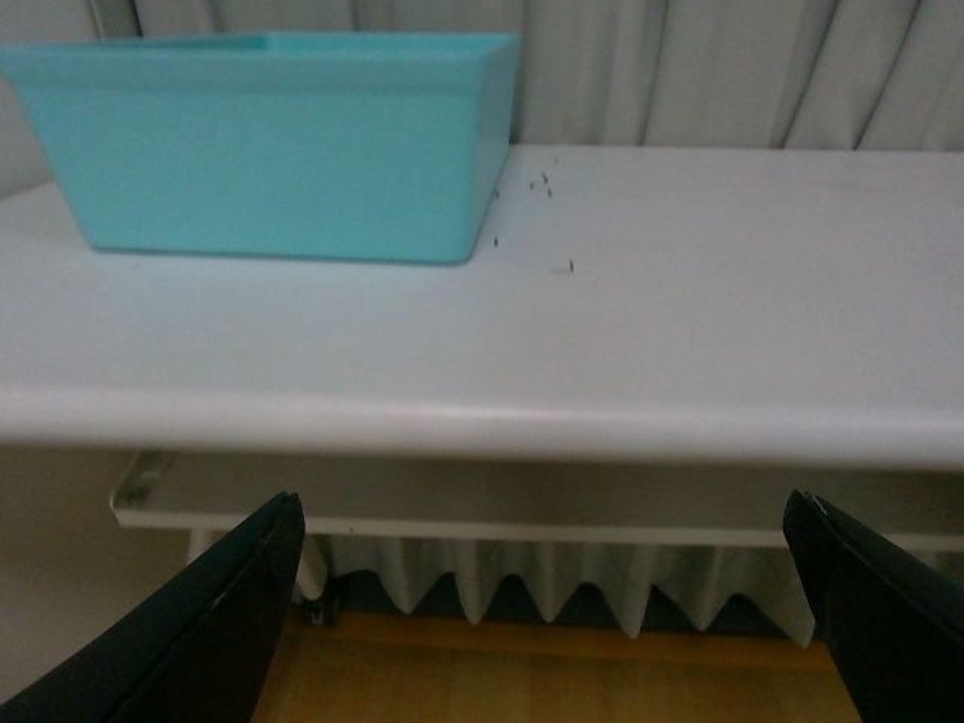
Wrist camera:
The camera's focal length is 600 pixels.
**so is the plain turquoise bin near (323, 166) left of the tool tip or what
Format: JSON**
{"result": true}

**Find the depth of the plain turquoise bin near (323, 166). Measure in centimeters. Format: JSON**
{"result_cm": 33.5}

